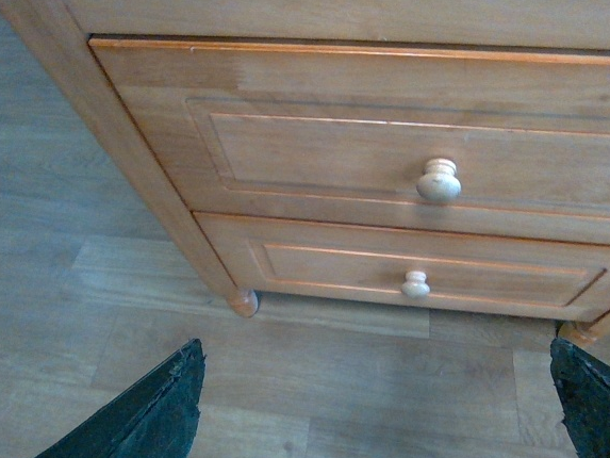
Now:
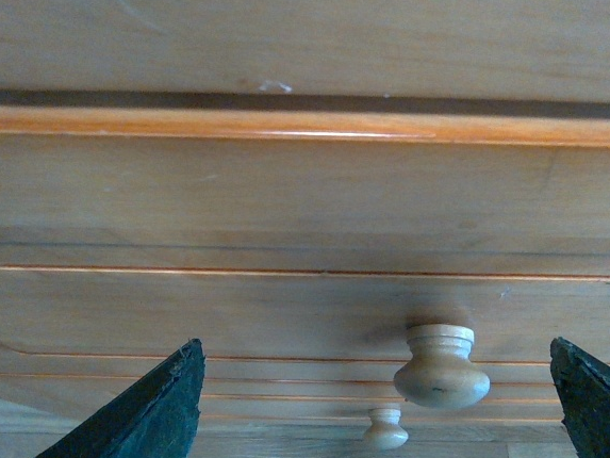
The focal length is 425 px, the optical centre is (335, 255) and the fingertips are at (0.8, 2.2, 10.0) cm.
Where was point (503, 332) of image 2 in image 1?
[470, 171]
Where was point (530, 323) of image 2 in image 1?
[483, 162]
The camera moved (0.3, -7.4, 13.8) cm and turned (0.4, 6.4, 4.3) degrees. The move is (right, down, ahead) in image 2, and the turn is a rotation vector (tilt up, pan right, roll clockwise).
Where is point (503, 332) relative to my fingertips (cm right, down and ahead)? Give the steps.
In image 1: (470, 171)
Lens distortion: small
Corrected for the turn = (470, 171) rotated by (-0.4, -6.4, -4.3) degrees = (413, 169)
Parallax in y = 169 - 332 = -163 px
Pixels from centre = 169 - 255 = -86 px
Depth = (focal length * move down - pixels from centre * move ahead) / parallax = (425 * (-7.4) - (-86) * 13.8) / (-163) = (-3145 - (-1186.8)) / (-163) = -1958.2 / (-163) = 12.0 cm
Right of the camera = (x - centre x) * depth / focal length = (503 - 335) * 12.0 / 425 = 4.7 cm
Down from the camera = (y - centre y) * depth / focal length = (332 - 255) * 12.0 / 425 = 2.2 cm
Offset = (right, down, depth) - fingertips = (4.7, 2.2, 12.0) - (0.8, 2.2, 10.0) = (3.9, 0.0, 2.0) cm
Would closing now pinch that exact spot? no
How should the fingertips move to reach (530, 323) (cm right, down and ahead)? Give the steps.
In image 1: (483, 162)
Lens distortion: small
Corrected for the turn = (483, 162) rotated by (-0.4, -6.4, -4.3) degrees = (424, 159)
Parallax in y = 159 - 323 = -164 px
Pixels from centre = 159 - 255 = -96 px
Depth = (focal length * move down - pixels from centre * move ahead) / parallax = (425 * (-7.4) - (-96) * 13.8) / (-164) = (-3145 - (-1324.8)) / (-164) = -1820.2 / (-164) = 11.1 cm
Right of the camera = (x - centre x) * depth / focal length = (530 - 335) * 11.1 / 425 = 5.1 cm
Down from the camera = (y - centre y) * depth / focal length = (323 - 255) * 11.1 / 425 = 1.8 cm
Offset = (right, down, depth) - fingertips = (5.1, 1.8, 11.1) - (0.8, 2.2, 10.0) = (4.3, -0.4, 1.1) cm
Would closing now pinch that exact spot? maybe
